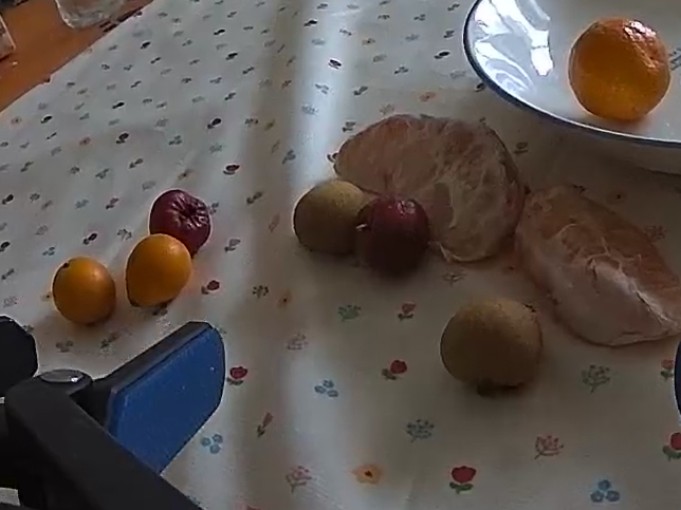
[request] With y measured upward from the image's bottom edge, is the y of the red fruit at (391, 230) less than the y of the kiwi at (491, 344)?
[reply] no
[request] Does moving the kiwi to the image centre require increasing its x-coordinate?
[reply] no
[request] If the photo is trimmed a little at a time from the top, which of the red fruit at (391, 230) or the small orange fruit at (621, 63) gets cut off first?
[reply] the small orange fruit
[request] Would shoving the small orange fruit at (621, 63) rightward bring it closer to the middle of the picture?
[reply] no
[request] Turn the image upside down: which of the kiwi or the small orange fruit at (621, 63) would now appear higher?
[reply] the kiwi
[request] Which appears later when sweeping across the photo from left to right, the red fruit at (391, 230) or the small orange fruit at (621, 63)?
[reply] the small orange fruit
